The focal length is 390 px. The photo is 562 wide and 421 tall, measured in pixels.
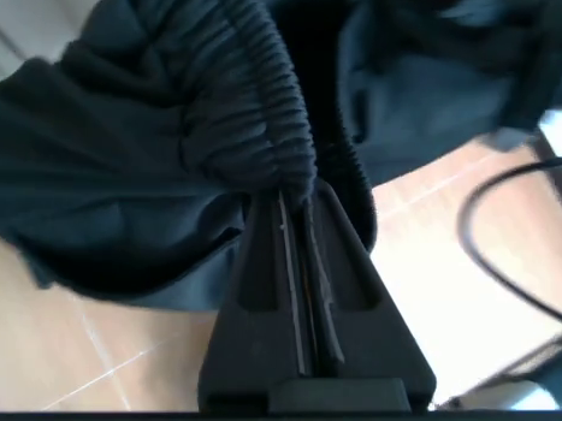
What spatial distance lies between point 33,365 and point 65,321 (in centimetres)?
15.4

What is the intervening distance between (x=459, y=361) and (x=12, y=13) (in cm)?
160.1

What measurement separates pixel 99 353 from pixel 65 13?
955 millimetres

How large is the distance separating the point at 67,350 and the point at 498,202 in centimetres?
157.8

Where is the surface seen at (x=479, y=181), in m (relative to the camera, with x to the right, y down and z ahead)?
(0.733, -0.110, 1.491)

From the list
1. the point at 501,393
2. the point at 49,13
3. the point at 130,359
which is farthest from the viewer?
the point at 130,359

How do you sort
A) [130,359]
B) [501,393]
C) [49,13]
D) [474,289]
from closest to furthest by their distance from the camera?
[501,393]
[49,13]
[130,359]
[474,289]

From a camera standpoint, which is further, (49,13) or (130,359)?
(130,359)

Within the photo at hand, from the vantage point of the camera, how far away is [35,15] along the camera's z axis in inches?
32.47

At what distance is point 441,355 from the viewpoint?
137.0cm

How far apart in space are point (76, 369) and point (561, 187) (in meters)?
1.806

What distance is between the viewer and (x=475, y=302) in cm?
142.8

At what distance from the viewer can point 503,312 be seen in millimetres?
1438

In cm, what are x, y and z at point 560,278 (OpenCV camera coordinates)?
(103.2, 25.3, 149.8)

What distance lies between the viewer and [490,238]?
1.481 meters

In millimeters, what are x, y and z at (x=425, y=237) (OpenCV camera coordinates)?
(515, 97, 1438)

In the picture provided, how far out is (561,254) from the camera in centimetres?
151.7

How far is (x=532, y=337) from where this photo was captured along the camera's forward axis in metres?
1.437

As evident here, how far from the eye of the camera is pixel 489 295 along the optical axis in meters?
1.441

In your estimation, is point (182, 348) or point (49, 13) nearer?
point (49, 13)

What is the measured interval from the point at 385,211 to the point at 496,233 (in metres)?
0.438

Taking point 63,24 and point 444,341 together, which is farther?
point 444,341

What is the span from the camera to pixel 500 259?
1.469 metres
